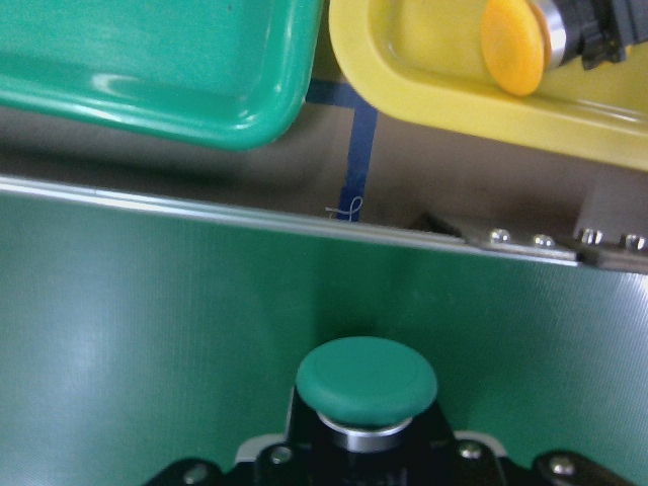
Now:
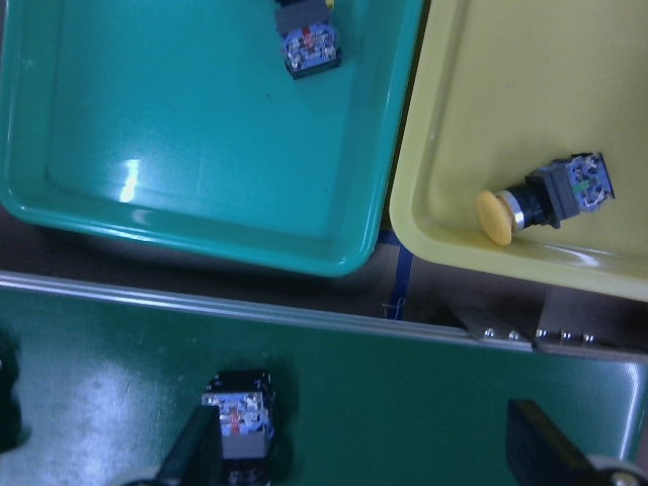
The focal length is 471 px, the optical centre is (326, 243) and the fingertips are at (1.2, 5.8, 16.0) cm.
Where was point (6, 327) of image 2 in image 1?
out of view
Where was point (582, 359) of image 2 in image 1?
out of view
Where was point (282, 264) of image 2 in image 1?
[148, 124]
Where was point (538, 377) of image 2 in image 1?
[585, 311]
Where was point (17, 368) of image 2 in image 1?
out of view
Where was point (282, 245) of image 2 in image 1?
[154, 97]
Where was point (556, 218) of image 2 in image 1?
[619, 40]
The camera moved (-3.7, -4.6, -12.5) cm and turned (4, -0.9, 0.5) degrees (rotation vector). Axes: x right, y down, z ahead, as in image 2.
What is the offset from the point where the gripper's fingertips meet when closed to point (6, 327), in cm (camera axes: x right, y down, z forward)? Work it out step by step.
Same point in image 1: out of view, so can't triangulate
Depth ≈ 26.8 cm
Right of the camera = (x - centre x) * depth / focal length = (6 - 326) * 26.8 / 471 = -18.2 cm
Down from the camera = (y - centre y) * depth / focal length = (327 - 243) * 26.8 / 471 = 4.8 cm
From the fingertips = (right, down, depth) - fingertips = (-18.2, 4.8, 26.8) - (1.2, 5.8, 16.0) = (-19.4, -1.0, 10.8) cm
Would closing now pinch that exact spot? no
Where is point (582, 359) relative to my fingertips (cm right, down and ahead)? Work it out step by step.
Same point in image 1: out of view, so can't triangulate
Depth ≈ 26.9 cm
Right of the camera = (x - centre x) * depth / focal length = (582 - 326) * 26.9 / 471 = 14.6 cm
Down from the camera = (y - centre y) * depth / focal length = (359 - 243) * 26.9 / 471 = 6.6 cm
From the fingertips = (right, down, depth) - fingertips = (14.6, 6.6, 26.9) - (1.2, 5.8, 16.0) = (13.4, 0.8, 10.9) cm
Would closing now pinch that exact spot? no
